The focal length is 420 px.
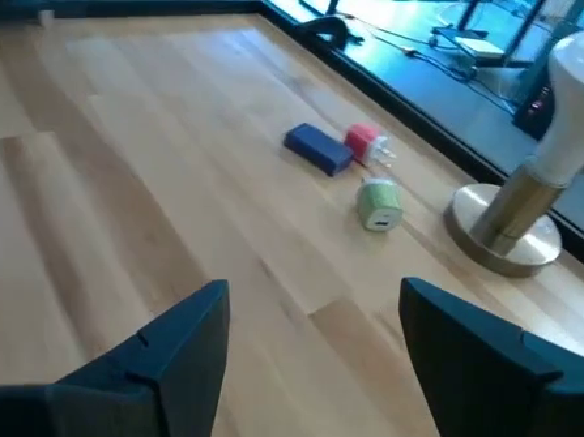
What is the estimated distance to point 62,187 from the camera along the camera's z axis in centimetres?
31.1

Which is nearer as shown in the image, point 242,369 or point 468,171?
point 242,369

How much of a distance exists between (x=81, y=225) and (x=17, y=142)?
0.106 meters

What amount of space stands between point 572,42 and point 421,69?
2.967m

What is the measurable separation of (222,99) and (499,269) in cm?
31.7

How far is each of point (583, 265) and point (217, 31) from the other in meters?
0.510

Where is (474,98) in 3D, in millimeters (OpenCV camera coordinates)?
(1233, -811, 2874)

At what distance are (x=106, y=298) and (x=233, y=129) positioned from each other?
0.715 ft

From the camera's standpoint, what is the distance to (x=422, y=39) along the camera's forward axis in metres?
3.356

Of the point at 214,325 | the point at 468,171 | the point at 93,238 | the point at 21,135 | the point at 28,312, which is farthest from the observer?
the point at 468,171

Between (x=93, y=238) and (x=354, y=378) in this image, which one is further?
(x=93, y=238)

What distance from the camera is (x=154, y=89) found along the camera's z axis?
436 mm

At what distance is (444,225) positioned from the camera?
1.281 feet

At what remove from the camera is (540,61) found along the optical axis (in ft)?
8.928

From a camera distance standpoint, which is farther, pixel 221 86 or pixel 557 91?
pixel 221 86

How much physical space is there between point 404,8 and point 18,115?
403.1 cm

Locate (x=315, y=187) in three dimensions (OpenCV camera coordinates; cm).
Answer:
(2.1, -2.8, 38.4)

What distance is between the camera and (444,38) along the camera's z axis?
133.59 inches

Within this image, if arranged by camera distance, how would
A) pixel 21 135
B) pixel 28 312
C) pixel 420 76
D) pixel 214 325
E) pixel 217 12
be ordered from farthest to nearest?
pixel 420 76 > pixel 217 12 > pixel 21 135 > pixel 28 312 > pixel 214 325

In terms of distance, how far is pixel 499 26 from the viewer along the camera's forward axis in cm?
348.1

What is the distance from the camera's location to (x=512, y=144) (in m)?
2.501

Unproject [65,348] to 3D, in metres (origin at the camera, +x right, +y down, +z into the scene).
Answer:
(-0.125, 0.072, 0.229)

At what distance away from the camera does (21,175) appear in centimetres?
30.9
